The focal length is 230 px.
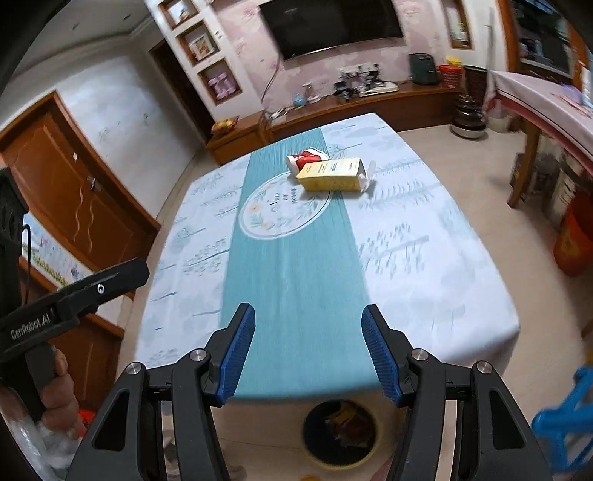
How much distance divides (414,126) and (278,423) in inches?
87.20

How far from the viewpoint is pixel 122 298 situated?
155.2 cm

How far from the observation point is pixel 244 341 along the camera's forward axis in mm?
92

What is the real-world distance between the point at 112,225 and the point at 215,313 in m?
2.161

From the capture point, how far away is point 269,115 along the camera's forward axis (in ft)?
6.048

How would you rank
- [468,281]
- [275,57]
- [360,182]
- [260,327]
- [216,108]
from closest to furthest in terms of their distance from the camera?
[468,281], [260,327], [360,182], [275,57], [216,108]

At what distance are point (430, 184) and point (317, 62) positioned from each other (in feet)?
6.151

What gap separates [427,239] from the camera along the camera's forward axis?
29.1 centimetres

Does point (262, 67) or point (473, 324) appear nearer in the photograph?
point (473, 324)

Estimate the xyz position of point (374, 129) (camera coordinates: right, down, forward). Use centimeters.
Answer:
(19.9, -29.4, 53.1)

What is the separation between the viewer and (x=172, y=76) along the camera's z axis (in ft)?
7.745

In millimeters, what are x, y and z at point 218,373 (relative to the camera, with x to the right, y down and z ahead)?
(-26, 44, 65)

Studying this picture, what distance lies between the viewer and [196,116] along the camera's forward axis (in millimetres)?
2915

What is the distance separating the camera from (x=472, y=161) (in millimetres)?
1205

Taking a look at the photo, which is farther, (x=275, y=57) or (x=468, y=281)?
(x=275, y=57)

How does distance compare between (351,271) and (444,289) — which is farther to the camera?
(351,271)

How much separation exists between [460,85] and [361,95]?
0.935 m

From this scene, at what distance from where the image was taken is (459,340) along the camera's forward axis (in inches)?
7.68

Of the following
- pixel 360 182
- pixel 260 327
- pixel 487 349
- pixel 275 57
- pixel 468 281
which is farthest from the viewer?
pixel 275 57

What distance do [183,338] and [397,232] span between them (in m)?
0.386

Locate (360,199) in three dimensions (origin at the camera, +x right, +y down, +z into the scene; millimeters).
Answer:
(109, -73, 388)

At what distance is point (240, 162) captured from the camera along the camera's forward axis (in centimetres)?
67.8

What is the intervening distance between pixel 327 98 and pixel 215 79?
0.990 m
